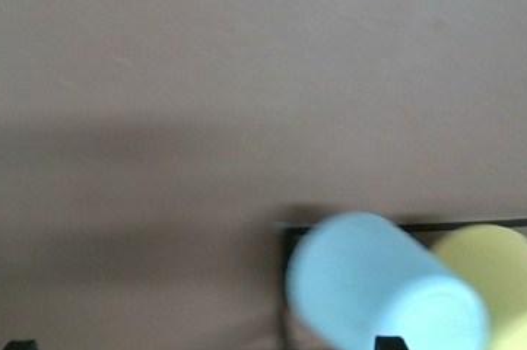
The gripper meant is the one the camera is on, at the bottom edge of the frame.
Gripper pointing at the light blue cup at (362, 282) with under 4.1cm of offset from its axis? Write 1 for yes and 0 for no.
0
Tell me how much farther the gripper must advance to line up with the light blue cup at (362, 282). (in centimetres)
11.1cm.
